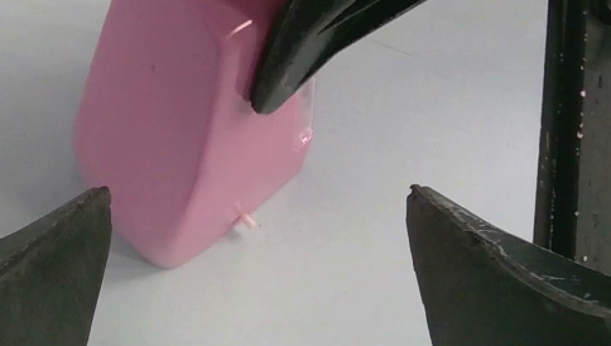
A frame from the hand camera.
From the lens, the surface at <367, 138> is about 0.35 m away.
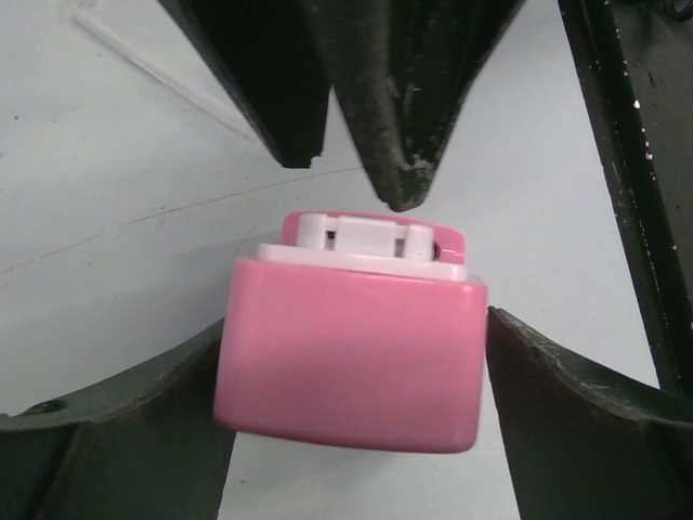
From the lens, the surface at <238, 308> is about 0.07 m away.
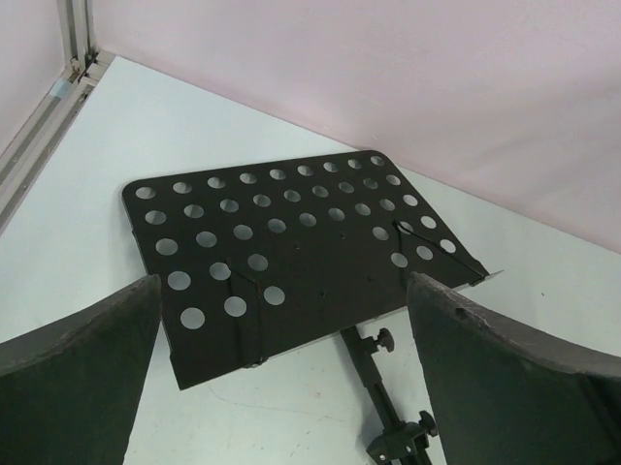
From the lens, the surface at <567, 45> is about 0.49 m away.
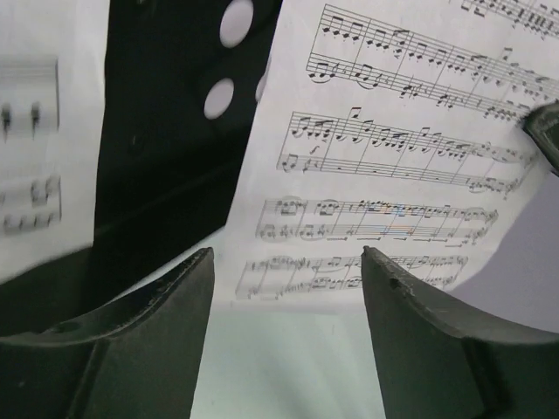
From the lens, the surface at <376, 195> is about 0.21 m away.
